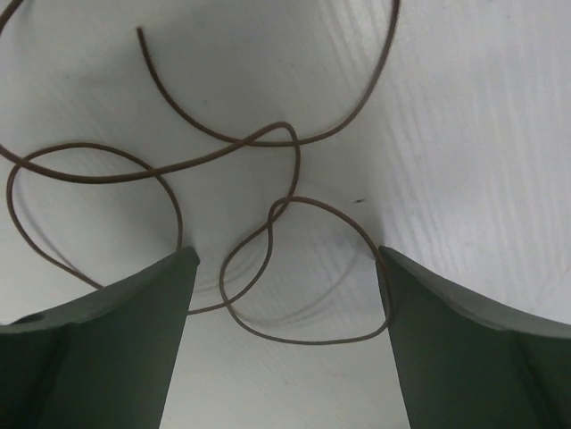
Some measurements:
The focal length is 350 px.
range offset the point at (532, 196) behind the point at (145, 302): 4.1 centimeters
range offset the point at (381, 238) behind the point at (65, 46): 3.7 centimeters
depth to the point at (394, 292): 12.7 centimeters
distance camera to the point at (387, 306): 13.7 centimeters
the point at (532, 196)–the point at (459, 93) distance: 5.6 centimeters
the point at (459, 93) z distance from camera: 12.2 centimeters
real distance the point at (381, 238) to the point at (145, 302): 9.7 centimeters
